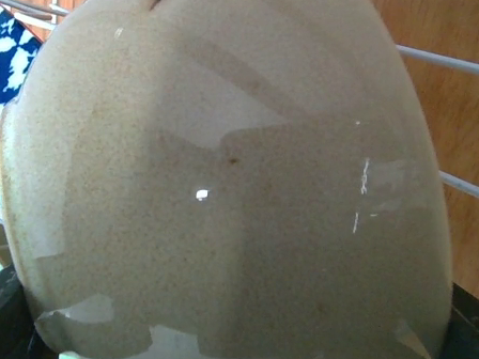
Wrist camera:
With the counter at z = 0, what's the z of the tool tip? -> 6.9 cm.
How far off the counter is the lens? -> 12.8 cm.
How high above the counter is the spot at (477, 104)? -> 0.0 cm.
